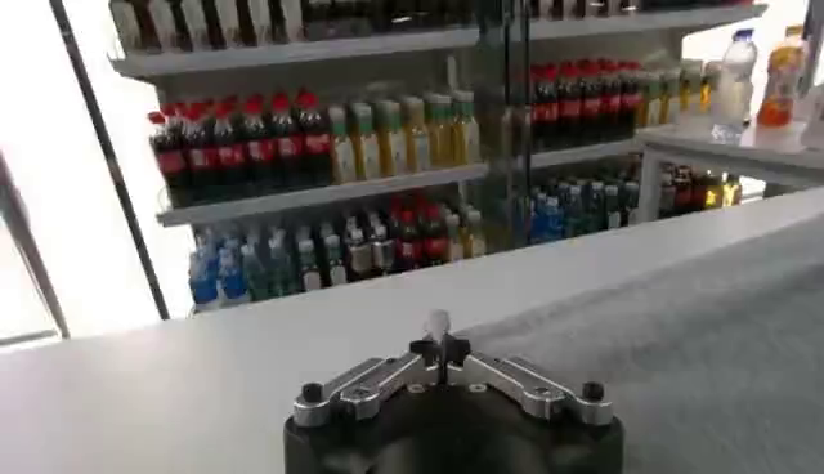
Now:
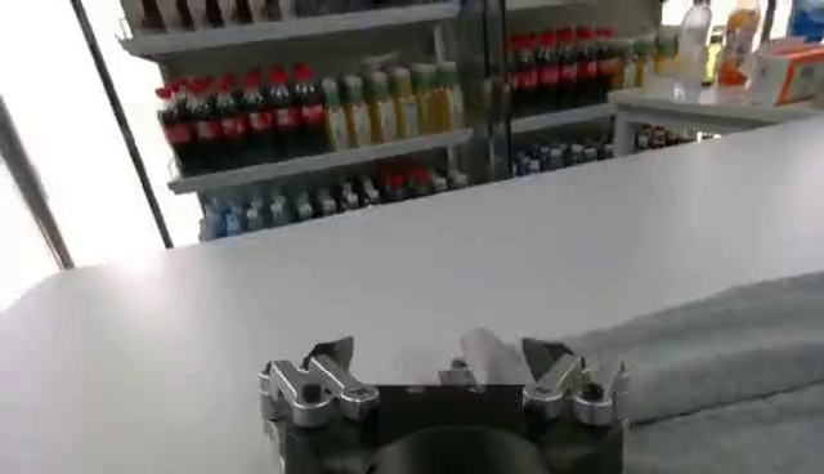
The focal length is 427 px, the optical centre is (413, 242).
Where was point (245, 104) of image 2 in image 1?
[244, 132]
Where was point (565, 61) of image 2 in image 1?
[588, 94]
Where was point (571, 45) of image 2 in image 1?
[593, 78]
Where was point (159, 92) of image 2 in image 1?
[152, 116]
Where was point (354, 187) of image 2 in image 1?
[360, 221]
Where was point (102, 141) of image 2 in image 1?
[93, 162]
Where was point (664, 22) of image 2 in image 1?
[685, 55]
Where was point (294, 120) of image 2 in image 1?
[297, 150]
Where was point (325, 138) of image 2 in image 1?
[330, 170]
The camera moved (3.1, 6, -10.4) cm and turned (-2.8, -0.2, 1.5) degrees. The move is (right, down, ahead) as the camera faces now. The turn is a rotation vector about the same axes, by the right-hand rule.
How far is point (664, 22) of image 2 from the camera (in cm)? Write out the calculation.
Same point in image 1: (685, 55)
Lens distortion: small
Without the rotation = (685, 55) rotated by (2.8, 0.2, -1.5) degrees = (688, 22)
Disparity in x = 688 − 664 = 24 px
Pixels from centre = 688 − 413 = 275 px
Depth = (focal length × move right − pixels from centre × move ahead) / disparity = (427 × 3.1 − 275 × (-10.4)) / 24 = (1323.7 − (-2860)) / 24 = 4183.7 / 24 = 174.3 cm
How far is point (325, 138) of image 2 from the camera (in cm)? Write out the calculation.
Same point in image 1: (330, 170)
Lens distortion: small
Without the rotation = (330, 170) rotated by (2.8, 0.2, -1.5) degrees = (329, 151)
Disparity in y = 151 − 138 = 13 px
Pixels from centre = 151 − 242 = -91 px
Depth = (focal length × move down − pixels from centre × move ahead) / disparity = (427 × 6 − (-91) × (-10.4)) / 13 = (2562 − 946.4) / 13 = 1615.6 / 13 = 124.3 cm
